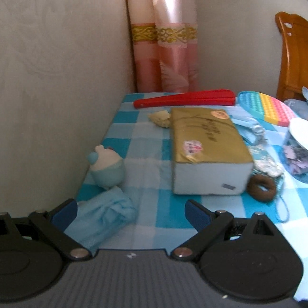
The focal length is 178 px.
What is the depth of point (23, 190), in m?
0.134
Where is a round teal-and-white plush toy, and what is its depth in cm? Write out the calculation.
Location: (107, 169)
Edge pixels: (89, 154), (122, 181)
Apparent span = sqrt((122 - 89)**2 + (181 - 154)**2) = 43 px
Physical span ~ 5.5 cm
Depth = focal length * physical span / apparent span = 178 * 5.5 / 43 = 22.8 cm
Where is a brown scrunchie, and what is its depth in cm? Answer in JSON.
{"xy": [262, 186], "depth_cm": 19.4}
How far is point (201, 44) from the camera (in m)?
0.860
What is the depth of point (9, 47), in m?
0.094
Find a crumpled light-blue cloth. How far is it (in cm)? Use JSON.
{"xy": [104, 215], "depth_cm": 17.3}
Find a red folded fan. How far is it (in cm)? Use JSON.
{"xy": [183, 99], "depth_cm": 40.7}
